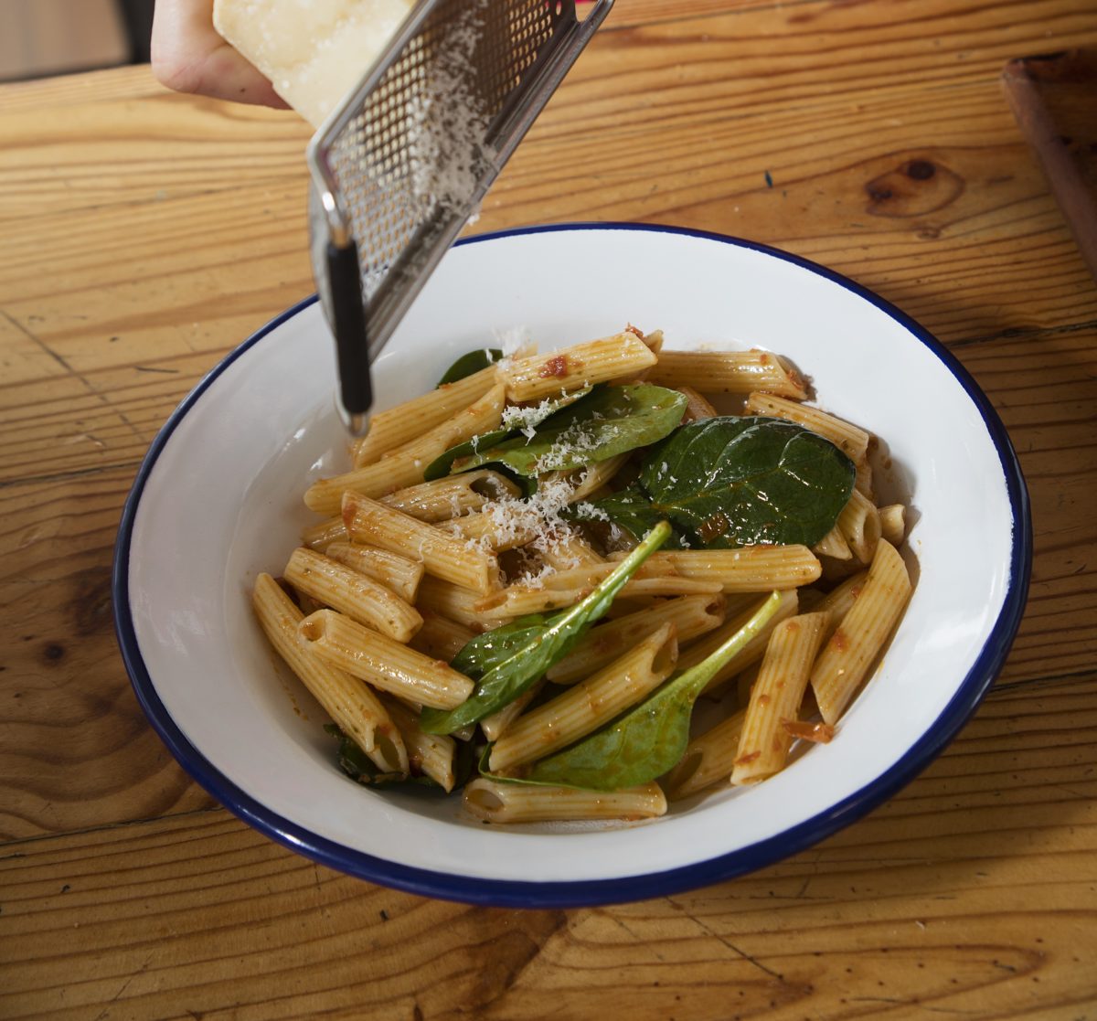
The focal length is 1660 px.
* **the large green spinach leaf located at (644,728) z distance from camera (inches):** 16.0
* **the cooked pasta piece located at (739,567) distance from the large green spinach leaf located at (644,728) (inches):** 2.0
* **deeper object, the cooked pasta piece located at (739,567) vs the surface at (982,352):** surface at (982,352)
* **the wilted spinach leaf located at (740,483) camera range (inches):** 17.3
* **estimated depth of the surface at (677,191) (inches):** 23.0
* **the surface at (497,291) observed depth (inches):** 20.0
